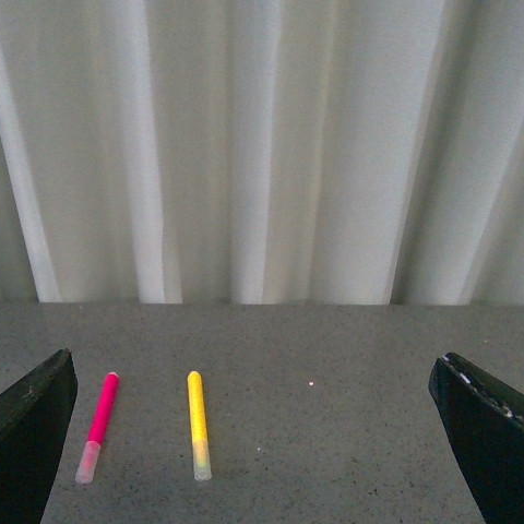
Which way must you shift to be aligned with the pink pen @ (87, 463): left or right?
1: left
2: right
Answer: 1: left
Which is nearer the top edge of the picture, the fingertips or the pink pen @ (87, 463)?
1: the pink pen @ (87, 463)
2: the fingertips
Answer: 2: the fingertips
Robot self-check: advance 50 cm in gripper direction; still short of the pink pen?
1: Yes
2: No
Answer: 2: No
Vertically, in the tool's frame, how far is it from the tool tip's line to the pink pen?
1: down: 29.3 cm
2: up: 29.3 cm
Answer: 1: down: 29.3 cm
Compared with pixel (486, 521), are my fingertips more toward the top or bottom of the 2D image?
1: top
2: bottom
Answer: 1: top
